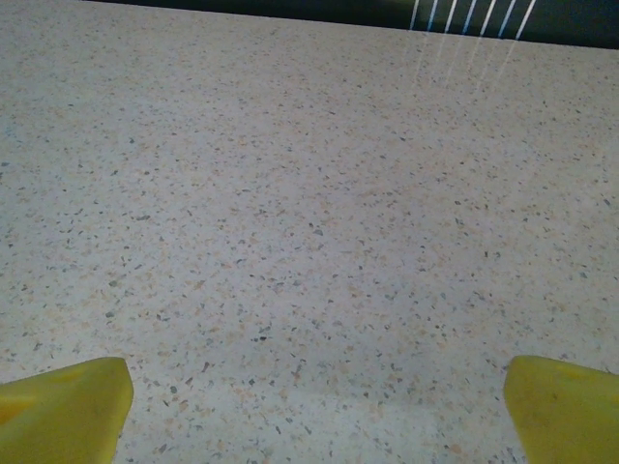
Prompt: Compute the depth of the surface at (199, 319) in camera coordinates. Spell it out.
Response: Eighteen centimetres.

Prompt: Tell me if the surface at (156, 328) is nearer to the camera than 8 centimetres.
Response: No.

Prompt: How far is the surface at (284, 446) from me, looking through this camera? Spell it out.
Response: Fifteen centimetres.

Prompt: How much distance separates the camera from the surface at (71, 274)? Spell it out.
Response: Nineteen centimetres.

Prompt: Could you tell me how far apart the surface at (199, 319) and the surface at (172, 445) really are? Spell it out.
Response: Five centimetres.

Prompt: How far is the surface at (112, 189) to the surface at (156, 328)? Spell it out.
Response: Ten centimetres.

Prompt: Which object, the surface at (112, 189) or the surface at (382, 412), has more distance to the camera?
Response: The surface at (112, 189).

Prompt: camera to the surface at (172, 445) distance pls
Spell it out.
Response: Fifteen centimetres.

